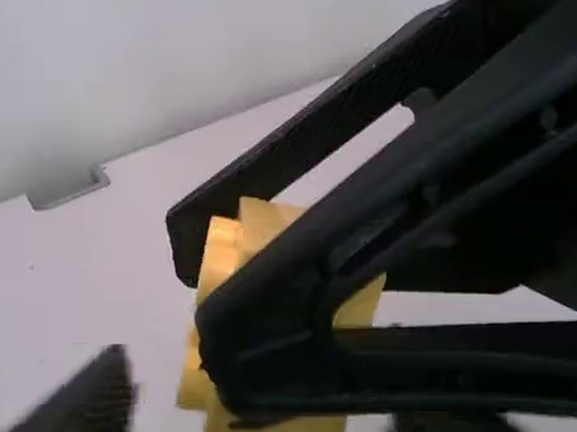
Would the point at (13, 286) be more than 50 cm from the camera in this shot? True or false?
false

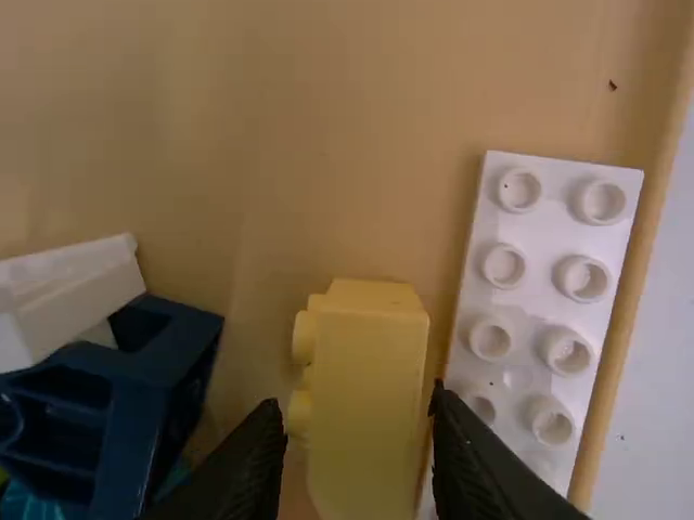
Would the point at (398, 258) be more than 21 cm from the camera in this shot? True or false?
false

